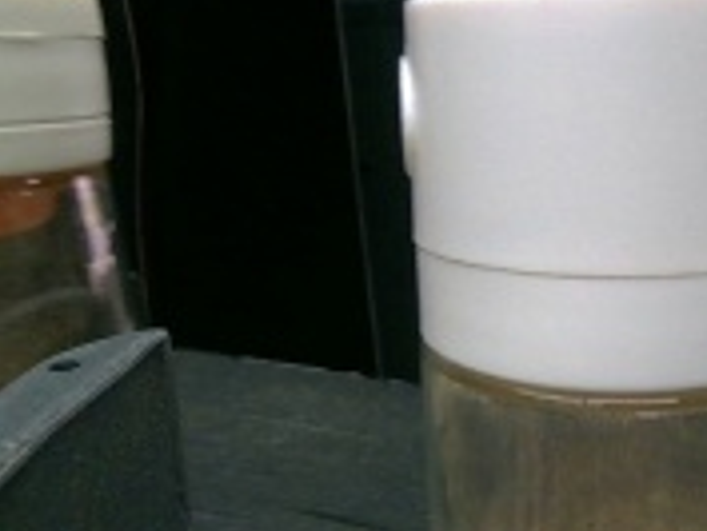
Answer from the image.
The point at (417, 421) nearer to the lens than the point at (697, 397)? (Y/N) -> N
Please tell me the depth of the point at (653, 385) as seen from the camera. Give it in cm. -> ~10.2 centimeters
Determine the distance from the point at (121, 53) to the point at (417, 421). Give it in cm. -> ~118.3 centimeters
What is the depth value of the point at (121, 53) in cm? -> ~137.4 centimeters
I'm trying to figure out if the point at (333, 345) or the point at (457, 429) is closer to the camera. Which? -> The point at (457, 429)
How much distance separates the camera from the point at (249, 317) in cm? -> ~150.8 centimeters
